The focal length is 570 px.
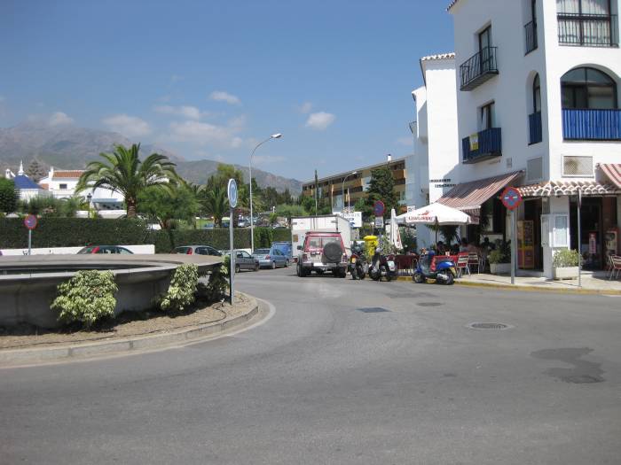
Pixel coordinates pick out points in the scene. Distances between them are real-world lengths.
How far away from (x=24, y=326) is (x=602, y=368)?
8.84 m

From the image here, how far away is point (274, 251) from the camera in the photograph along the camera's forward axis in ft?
132

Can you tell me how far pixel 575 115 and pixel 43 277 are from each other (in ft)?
60.0

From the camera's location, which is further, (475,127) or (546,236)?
(475,127)

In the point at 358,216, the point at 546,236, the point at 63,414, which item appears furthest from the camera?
the point at 358,216

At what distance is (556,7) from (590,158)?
5513mm

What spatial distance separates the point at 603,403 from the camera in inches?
235

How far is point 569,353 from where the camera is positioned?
8.45 metres

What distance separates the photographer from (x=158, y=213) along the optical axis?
1667 inches

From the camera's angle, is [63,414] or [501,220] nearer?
[63,414]

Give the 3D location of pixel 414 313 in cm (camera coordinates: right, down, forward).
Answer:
(242, 187, 1331)

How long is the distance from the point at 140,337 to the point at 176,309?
6.05 feet

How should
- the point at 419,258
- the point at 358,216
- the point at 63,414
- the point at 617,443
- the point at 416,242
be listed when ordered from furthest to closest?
the point at 358,216
the point at 416,242
the point at 419,258
the point at 63,414
the point at 617,443

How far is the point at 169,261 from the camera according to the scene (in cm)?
1407

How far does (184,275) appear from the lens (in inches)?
449

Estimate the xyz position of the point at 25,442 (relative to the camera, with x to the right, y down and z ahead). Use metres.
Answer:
(-2.50, 1.84, 5.02)

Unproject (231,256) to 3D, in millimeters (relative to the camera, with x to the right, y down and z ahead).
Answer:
(-1833, 553, 13234)

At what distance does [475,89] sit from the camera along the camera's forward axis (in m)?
26.3

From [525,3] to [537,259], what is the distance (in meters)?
9.92

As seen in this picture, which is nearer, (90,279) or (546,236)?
(90,279)

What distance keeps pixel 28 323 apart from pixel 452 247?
66.0 feet

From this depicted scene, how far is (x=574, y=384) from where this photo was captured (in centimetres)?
673

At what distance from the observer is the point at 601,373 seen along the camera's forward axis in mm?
7246
